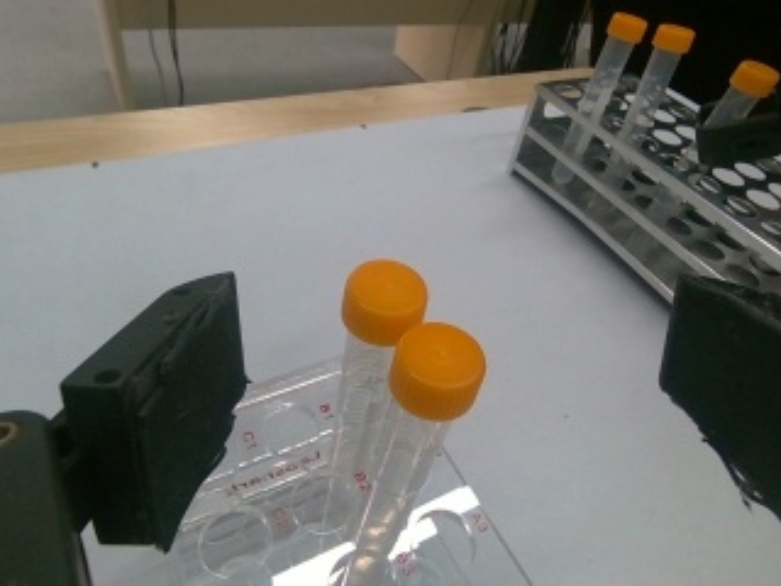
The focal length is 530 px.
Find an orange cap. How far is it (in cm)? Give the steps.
Position in the image: (438, 355)
Endpoints: (424, 418), (450, 325)
Apparent size = √((450 - 424)² + (418 - 325)²) = 97 px
True size ≈ 2.2 cm
Depth = focal length · true size / apparent size = 530 · 2.2 / 97 = 12.0 cm
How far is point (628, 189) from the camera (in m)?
0.344
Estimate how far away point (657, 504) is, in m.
0.234
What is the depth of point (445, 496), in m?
0.147
